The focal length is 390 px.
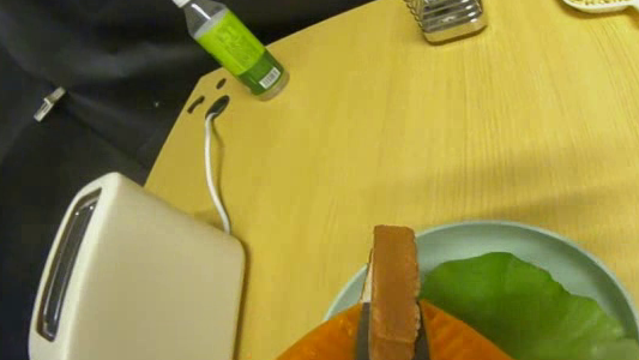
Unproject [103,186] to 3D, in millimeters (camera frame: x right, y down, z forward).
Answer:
(-169, 9, 273)

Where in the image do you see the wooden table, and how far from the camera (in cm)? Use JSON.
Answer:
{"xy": [578, 114], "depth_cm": 24.8}

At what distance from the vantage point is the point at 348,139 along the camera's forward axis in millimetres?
390

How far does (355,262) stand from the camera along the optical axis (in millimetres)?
298

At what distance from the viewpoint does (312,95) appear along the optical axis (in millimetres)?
487

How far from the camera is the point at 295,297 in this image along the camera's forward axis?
31.3 centimetres

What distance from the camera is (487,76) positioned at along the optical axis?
329 mm

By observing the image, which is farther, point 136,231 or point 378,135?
point 378,135

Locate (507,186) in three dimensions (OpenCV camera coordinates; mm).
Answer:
(132, 7, 255)

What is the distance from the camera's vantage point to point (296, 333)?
0.29 meters

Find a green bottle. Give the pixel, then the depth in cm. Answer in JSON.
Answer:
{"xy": [230, 42], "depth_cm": 49.0}

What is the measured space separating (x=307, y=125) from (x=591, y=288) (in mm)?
349

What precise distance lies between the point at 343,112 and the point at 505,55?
0.18 metres

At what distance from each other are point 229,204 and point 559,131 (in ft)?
1.15

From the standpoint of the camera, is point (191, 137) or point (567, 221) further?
point (191, 137)

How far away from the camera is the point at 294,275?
0.33 meters

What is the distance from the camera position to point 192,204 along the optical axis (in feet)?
1.65

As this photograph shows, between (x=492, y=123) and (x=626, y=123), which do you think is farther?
(x=492, y=123)

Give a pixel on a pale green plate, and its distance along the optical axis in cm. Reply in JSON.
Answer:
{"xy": [566, 251], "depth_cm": 19.2}

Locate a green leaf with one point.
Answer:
[536, 318]

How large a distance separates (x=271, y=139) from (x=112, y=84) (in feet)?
2.14

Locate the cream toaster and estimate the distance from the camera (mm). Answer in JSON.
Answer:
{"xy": [134, 294], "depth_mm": 253}
